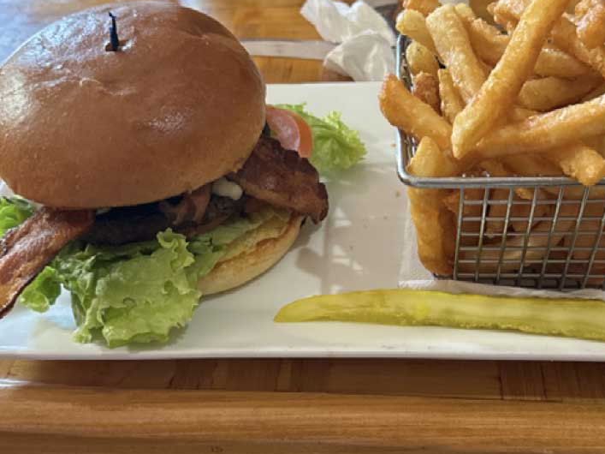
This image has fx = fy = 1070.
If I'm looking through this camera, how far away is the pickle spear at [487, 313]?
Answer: 0.365 metres
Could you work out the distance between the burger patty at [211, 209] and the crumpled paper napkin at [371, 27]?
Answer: 0.161 metres
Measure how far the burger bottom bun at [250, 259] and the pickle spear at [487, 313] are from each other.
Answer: 0.092 metres
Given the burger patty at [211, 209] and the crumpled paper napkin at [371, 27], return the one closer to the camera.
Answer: the burger patty
